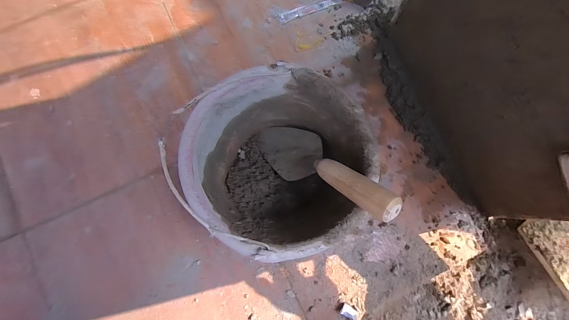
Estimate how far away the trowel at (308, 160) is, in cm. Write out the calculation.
Endpoints: (258, 139), (402, 201)
Actual size ≈ 22.7 cm
Size in the image = √((402 - 258)² + (201 - 139)²) = 157 px
Focal length ≈ 250 px
Distance from the camera = focal length × actual size / size in the image = 250 × 22.7 / 157 = 36.1 cm
